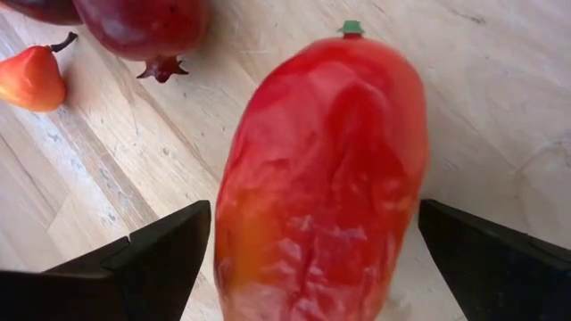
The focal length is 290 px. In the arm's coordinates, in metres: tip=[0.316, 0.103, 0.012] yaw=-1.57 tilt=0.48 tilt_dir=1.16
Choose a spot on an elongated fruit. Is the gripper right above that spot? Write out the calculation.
Elongated fruit: pixel (318, 203)
Going straight down, the gripper lands at: (314, 211)
Error right in the picture ~ 0.014 m
Error up in the picture ~ 0.016 m
Picture right, in the arm's axes = (cos(yaw), sin(yaw)) = (cos(-1.57), sin(-1.57)) = (0.001, -1.000)
Picture up, in the arm's axes = (-sin(yaw), cos(yaw)) = (1.000, 0.001)
Move = error right * picture right + error up * picture up = 0.014 * (0.001, -1.000) + 0.016 * (1.000, 0.001) = (0.016, -0.014) m
Goal = tip + move = (0.316, 0.103) + (0.016, -0.014) = (0.332, 0.089) m
Distance to move = sqrt(0.016**2 + (-0.014)**2) = 0.021 m
Lined up (within 0.02 m)? 0.021 >= 0.02, so no
